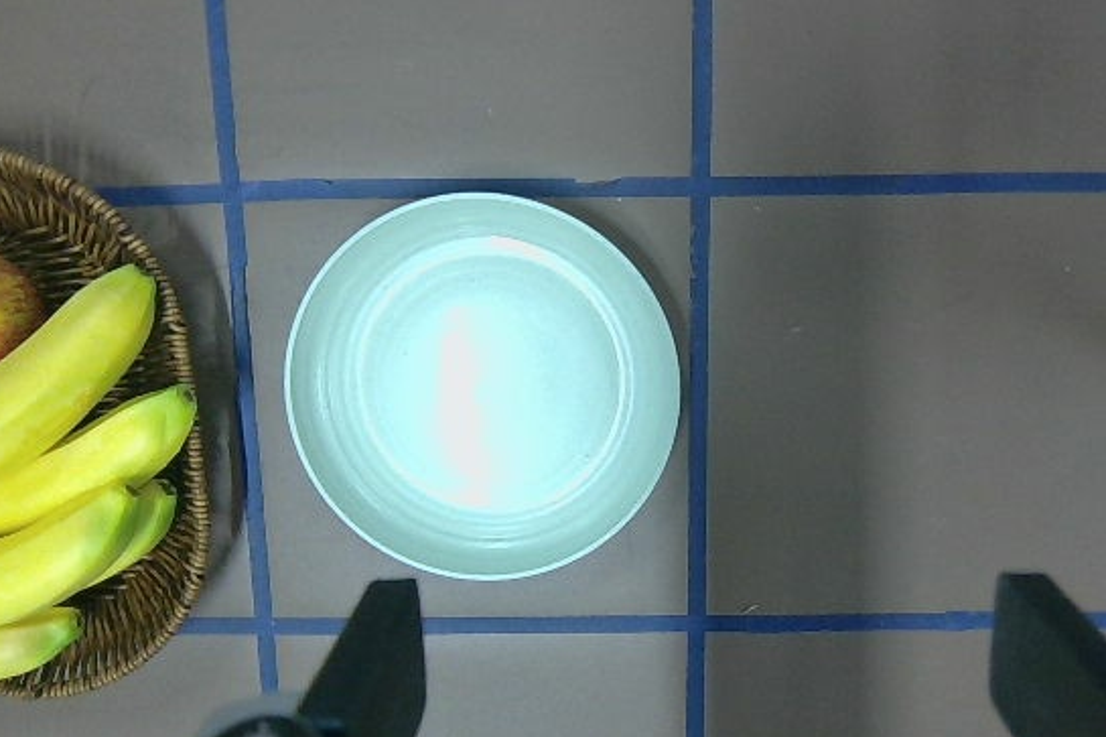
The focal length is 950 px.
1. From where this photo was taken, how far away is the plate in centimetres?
Approximately 50.4 cm.
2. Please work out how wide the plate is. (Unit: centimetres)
Approximately 19.9 cm.
